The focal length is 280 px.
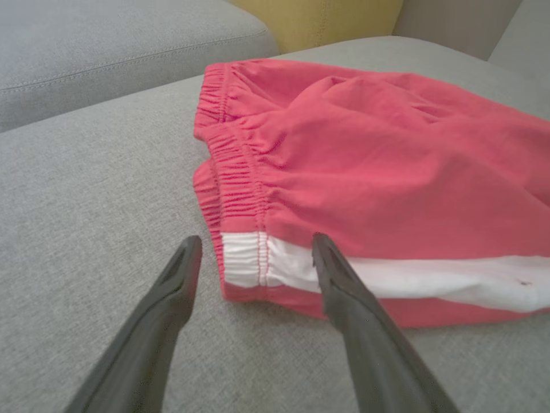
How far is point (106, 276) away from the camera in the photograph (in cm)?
12.5

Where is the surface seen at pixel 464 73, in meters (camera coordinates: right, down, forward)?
(0.251, -0.177, 0.387)

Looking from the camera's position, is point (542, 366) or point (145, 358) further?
point (542, 366)

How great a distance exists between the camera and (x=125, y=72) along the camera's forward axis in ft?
1.35

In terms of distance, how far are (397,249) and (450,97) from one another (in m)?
0.20

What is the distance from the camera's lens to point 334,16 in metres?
0.58

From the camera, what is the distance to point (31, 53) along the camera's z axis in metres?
0.36

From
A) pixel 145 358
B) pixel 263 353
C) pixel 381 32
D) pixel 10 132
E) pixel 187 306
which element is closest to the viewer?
pixel 145 358

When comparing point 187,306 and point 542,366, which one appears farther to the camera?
point 542,366

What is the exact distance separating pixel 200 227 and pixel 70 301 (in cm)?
6.9

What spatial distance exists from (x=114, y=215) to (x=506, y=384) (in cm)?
20.8

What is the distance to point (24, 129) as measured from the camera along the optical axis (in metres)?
0.22

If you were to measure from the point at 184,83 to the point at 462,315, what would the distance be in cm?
30.2

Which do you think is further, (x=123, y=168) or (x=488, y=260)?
(x=123, y=168)

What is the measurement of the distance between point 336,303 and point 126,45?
50.4 centimetres

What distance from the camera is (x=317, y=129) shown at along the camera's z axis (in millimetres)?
122

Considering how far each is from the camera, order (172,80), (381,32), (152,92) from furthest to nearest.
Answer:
(381,32)
(172,80)
(152,92)

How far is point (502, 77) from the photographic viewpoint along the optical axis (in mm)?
406

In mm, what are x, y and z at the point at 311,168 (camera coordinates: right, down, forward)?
(16, -17, 125)

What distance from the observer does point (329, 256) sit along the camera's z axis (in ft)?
0.30

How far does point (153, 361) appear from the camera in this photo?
61mm

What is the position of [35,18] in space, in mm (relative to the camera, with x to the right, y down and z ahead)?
(-392, -312, 425)
